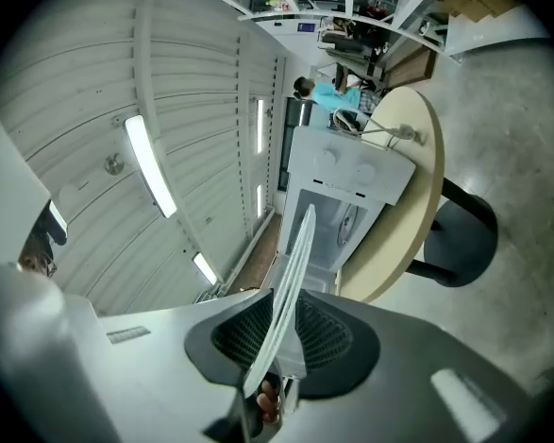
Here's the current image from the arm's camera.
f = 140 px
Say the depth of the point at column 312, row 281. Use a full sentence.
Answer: Relative to the camera, the point at column 312, row 281 sits at a depth of 0.495 m.
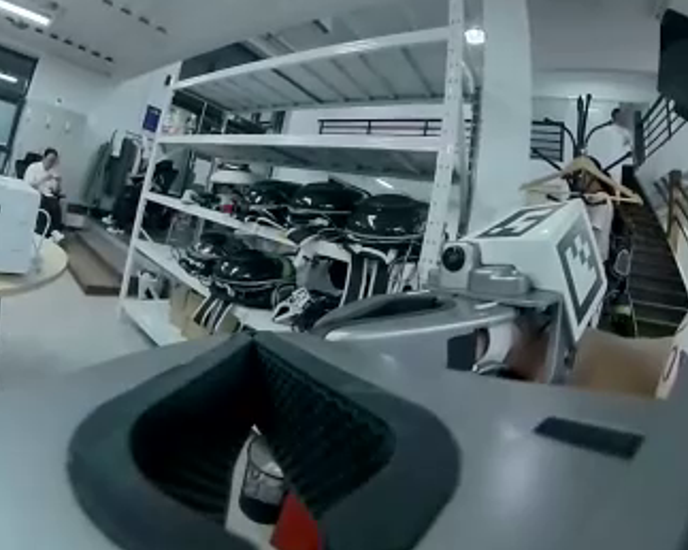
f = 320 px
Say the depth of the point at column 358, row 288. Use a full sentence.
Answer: Relative to the camera, the point at column 358, row 288 sits at a depth of 1.262 m.
